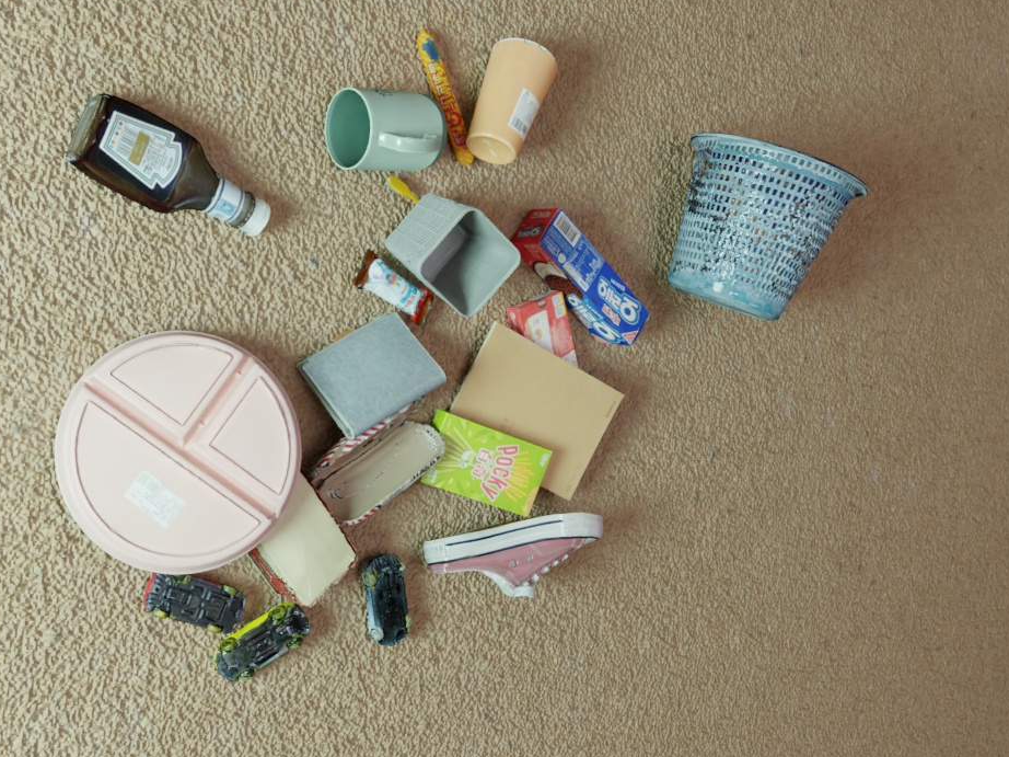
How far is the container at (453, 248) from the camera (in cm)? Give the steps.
Edges: (411, 209), (499, 288)
Actual size: about 12.6 cm
Size in the image = sqrt((499 - 411)^2 + (288 - 209)^2) = 118 px
Focal length: about 1000 px
Depth = focal length * actual size / size in the image = 1000 * 12.6 / 118 = 106.8 cm
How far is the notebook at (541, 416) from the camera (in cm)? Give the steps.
Edges: (467, 372), (597, 448)
Actual size: about 18.1 cm
Size in the image = sqrt((597 - 467)^2 + (448 - 372)^2) = 151 px
Depth = focal length * actual size / size in the image = 1000 * 18.1 / 151 = 119.9 cm
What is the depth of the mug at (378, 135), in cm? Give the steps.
Edges: (324, 127), (447, 133)
Actual size: about 12.6 cm
Size in the image = sqrt((447 - 324)^2 + (133 - 127)^2) = 123 px
Depth = focal length * actual size / size in the image = 1000 * 12.6 / 123 = 102.4 cm
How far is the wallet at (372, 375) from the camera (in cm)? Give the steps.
Edges: (322, 404), (420, 343)
Actual size: about 12.3 cm
Size in the image = sqrt((420 - 322)^2 + (404 - 343)^2) = 115 px
Depth = focal length * actual size / size in the image = 1000 * 12.3 / 115 = 107.0 cm
